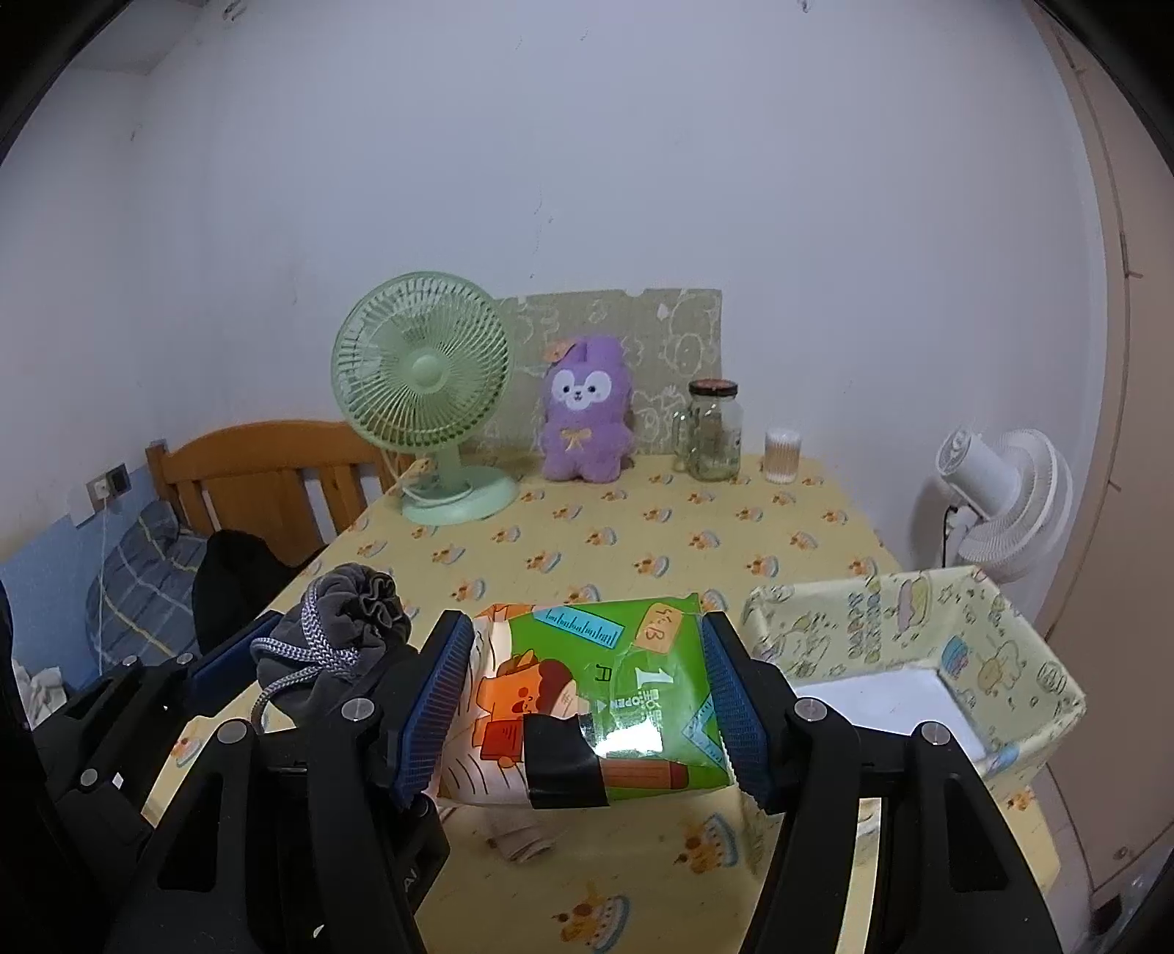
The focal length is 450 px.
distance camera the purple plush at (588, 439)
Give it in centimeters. About 64.3 cm
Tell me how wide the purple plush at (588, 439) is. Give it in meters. About 0.119 m
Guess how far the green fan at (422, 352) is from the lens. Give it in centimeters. About 44.8 cm
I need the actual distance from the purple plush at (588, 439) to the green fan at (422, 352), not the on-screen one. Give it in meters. About 0.276 m
